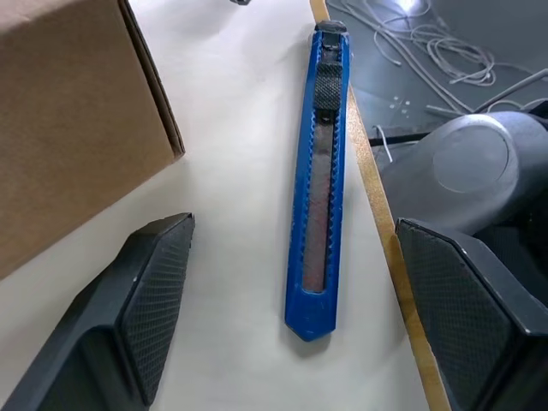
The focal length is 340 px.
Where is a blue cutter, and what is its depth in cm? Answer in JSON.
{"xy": [314, 247], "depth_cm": 9.9}
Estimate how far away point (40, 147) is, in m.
0.070
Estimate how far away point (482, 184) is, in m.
0.256
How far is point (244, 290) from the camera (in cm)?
9.7
